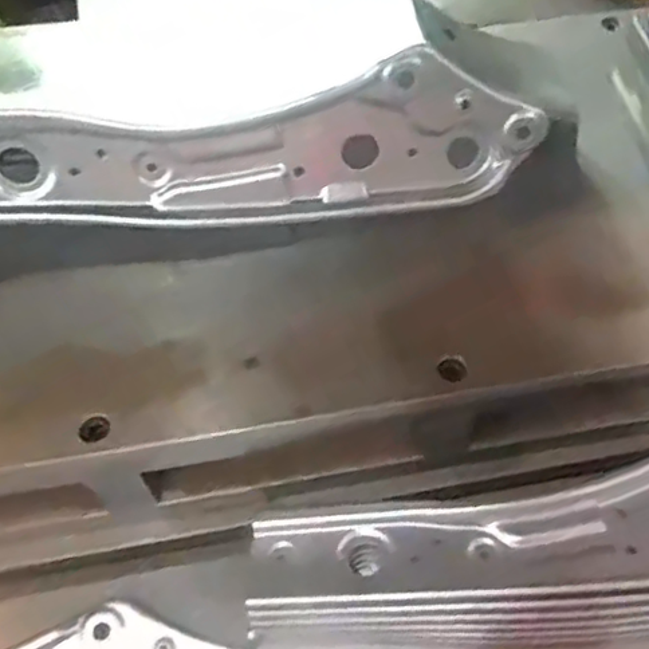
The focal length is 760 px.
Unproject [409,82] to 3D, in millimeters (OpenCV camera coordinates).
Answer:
(58, -160, 509)

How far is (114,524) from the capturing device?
1.961ft

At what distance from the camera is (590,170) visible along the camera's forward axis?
605mm

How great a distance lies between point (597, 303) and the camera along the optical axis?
1.842 feet

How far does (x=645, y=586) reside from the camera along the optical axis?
503mm

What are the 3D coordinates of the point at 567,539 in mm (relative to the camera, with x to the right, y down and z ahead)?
(171, 151, 512)

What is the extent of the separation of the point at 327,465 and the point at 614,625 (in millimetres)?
247

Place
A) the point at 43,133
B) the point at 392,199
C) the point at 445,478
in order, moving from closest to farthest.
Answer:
1. the point at 43,133
2. the point at 392,199
3. the point at 445,478

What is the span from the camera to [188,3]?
1.12 meters

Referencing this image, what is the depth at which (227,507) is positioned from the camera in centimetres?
60.4

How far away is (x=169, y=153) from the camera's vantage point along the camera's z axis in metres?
0.52

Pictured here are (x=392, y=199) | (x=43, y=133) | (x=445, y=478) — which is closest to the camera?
(x=43, y=133)

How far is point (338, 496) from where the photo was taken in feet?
1.98

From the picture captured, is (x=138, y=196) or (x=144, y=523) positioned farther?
(x=144, y=523)

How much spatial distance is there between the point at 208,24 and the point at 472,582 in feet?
2.86

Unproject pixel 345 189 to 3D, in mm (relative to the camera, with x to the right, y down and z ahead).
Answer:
(16, -97, 557)

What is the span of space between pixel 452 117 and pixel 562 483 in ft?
1.05

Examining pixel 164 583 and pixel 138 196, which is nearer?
pixel 138 196

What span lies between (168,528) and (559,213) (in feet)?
1.30

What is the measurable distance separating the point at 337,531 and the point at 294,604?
0.06 metres

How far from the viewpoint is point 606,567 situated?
50.8cm

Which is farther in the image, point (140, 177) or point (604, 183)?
point (604, 183)

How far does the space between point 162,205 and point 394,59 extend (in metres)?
0.19
